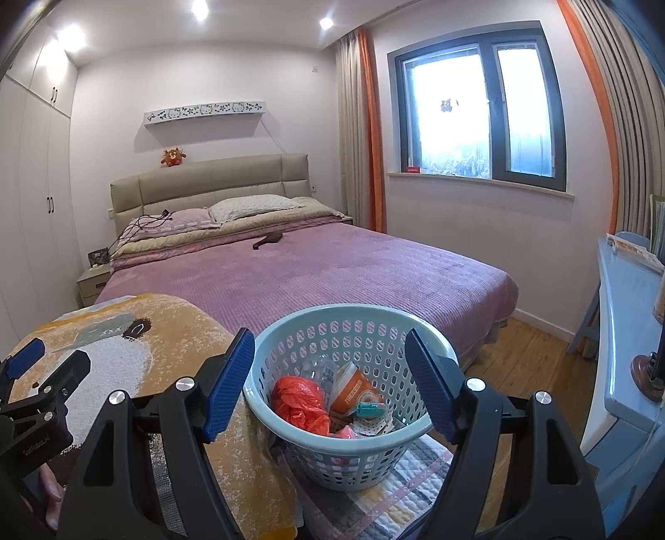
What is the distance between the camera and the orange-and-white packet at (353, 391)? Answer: About 0.405 m.
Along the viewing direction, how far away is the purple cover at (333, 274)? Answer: About 1.004 m.
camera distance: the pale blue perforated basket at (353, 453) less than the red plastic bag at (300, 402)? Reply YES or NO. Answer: YES.
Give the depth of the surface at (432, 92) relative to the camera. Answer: About 1.694 m.
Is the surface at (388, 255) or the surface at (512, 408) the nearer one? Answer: The surface at (512, 408).
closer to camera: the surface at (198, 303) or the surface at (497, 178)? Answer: The surface at (198, 303).
